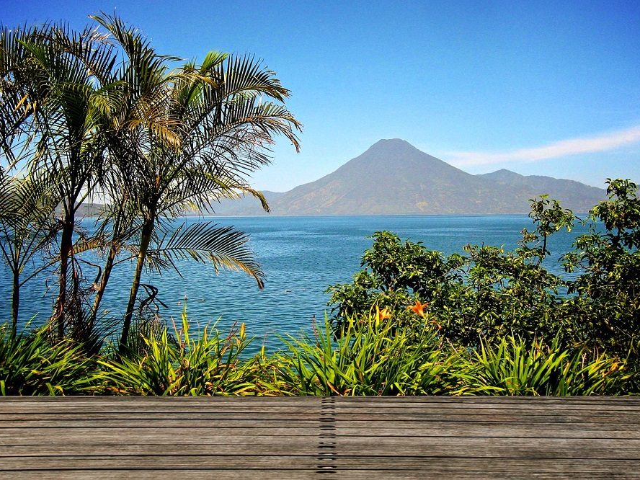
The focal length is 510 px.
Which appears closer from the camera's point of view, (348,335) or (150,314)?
(348,335)

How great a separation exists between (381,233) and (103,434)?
465 cm

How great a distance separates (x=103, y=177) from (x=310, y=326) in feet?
32.8

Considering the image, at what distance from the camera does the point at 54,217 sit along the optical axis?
553 centimetres

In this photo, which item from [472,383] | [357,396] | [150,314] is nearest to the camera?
[357,396]

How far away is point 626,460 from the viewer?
187 centimetres

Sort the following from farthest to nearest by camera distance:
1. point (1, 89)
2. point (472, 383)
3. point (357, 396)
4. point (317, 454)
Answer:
point (1, 89) > point (472, 383) > point (357, 396) > point (317, 454)

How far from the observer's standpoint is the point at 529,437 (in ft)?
6.73

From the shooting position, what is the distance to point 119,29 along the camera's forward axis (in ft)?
18.0

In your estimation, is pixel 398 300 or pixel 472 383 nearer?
pixel 472 383

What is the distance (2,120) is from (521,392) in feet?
17.3

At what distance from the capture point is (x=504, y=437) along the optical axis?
204 centimetres

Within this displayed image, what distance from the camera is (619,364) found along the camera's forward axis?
4.60 metres

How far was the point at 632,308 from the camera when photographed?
528cm

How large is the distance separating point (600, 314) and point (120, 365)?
187 inches

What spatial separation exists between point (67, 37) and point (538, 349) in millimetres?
5420

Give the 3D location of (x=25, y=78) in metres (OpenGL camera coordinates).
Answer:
(-2.88, 1.58, -5.09)

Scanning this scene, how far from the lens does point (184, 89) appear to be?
5.60m

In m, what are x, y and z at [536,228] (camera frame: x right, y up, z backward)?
(2.67, 0.14, -6.28)

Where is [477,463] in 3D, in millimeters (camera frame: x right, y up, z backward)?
(569, -806, -1845)

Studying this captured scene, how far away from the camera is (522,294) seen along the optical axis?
5771 mm

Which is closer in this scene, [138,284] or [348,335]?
[348,335]

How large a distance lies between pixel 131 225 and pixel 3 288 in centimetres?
2163
